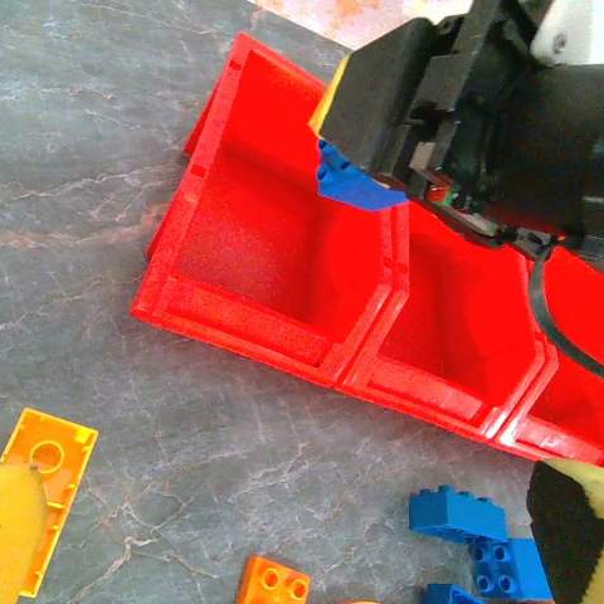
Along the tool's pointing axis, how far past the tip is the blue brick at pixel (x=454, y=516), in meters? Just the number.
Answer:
0.131
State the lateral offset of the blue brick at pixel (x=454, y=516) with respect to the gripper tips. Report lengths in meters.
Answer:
right by 0.098
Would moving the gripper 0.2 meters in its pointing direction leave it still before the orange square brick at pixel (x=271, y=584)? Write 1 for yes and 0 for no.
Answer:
0
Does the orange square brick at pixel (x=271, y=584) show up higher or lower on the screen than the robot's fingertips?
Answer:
lower
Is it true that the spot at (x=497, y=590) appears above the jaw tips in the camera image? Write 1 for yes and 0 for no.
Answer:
0
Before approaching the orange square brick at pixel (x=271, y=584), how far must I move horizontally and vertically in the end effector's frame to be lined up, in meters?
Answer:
left by 0.005 / down by 0.150
